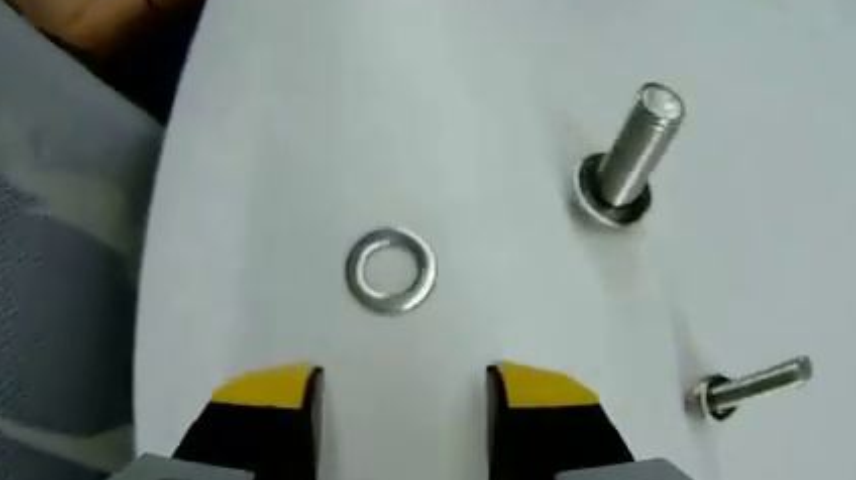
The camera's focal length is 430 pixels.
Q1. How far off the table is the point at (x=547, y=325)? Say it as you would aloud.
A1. zero inches

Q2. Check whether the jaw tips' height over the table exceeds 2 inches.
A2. no

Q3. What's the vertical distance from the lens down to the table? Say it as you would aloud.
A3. six inches

